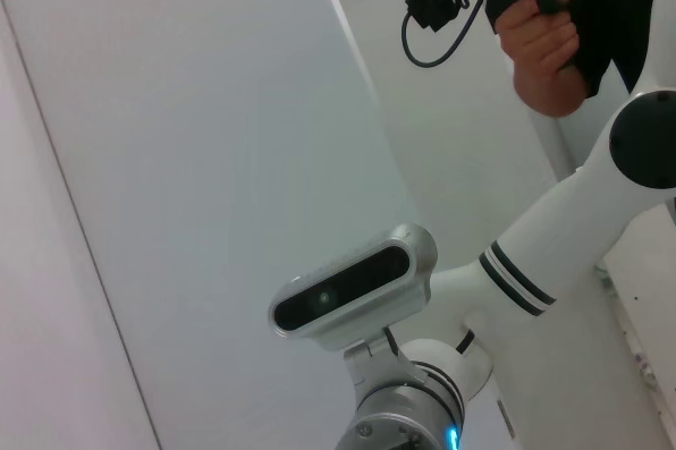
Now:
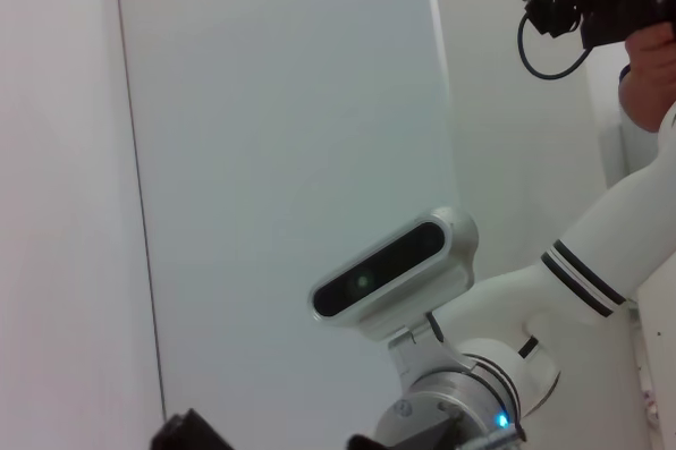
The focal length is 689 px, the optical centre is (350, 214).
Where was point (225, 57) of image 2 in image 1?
[163, 147]
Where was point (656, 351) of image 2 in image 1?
[636, 315]
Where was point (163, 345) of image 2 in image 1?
[168, 449]
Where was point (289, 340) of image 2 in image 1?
[294, 414]
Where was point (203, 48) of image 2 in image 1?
[139, 143]
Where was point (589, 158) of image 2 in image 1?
[529, 145]
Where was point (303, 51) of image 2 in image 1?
[240, 125]
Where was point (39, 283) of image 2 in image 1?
[31, 431]
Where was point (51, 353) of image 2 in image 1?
out of view
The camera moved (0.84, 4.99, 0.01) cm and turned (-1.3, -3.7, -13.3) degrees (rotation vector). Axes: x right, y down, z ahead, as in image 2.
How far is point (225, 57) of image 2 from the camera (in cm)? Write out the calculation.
Same point in image 1: (163, 147)
Lens distortion: small
Without the rotation = (163, 147) rotated by (1.3, 3.7, 13.3) degrees = (231, 97)
Disparity in y = 97 - 57 = 40 px
Pixels from centre = 97 - 214 = -117 px
Depth = (focal length × move down - pixels from centre × move ahead) / disparity = (689 × 4.99 - (-117) × 0.01) / 40 = (3438.11 - (-1.17)) / 40 = 3439.28 / 40 = 86.0 cm
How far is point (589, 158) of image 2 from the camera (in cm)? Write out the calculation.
Same point in image 1: (529, 145)
Lens distortion: small
Without the rotation = (529, 145) rotated by (1.3, 3.7, 13.3) degrees = (591, 177)
Disparity in y = 177 - 158 = 19 px
Pixels from centre = 177 - 214 = -37 px
Depth = (focal length × move down - pixels from centre × move ahead) / disparity = (689 × 4.99 - (-37) × 0.01) / 19 = (3438.11 - (-0.37)) / 19 = 3438.48 / 19 = 181.0 cm
